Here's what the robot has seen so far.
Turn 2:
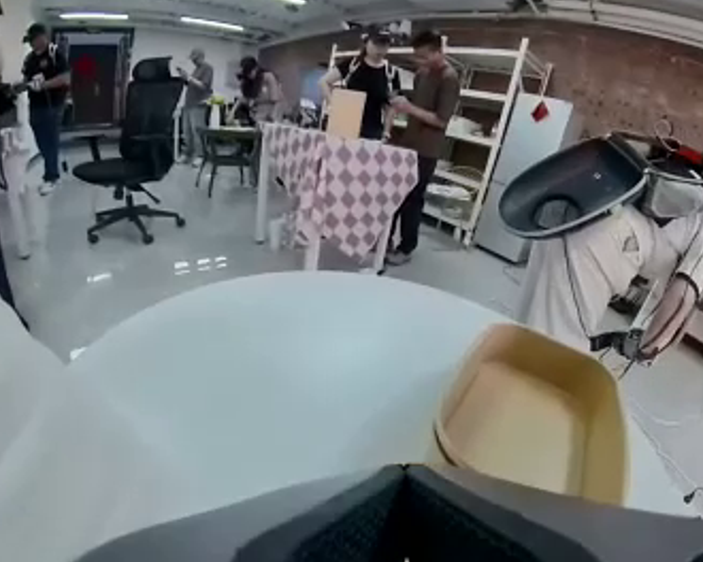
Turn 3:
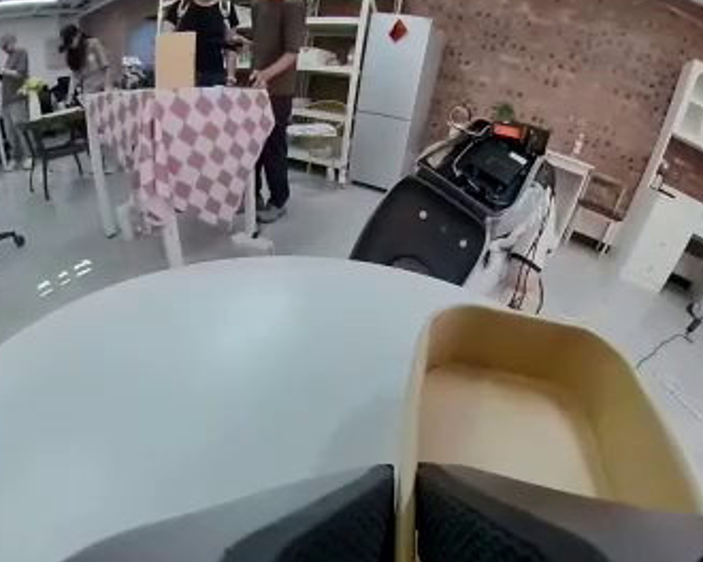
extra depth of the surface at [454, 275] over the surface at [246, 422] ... 63.3cm
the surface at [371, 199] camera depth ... 260.1cm
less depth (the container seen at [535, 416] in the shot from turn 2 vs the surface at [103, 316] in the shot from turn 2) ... the container seen at [535, 416] in the shot from turn 2
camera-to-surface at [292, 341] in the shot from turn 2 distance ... 30.0cm
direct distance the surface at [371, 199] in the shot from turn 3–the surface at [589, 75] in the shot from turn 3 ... 215.3cm
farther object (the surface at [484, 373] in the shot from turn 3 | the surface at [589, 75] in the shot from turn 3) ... the surface at [589, 75] in the shot from turn 3
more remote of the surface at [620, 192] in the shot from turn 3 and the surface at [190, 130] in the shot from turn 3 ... the surface at [620, 192] in the shot from turn 3
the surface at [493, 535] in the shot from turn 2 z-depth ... 6.4cm
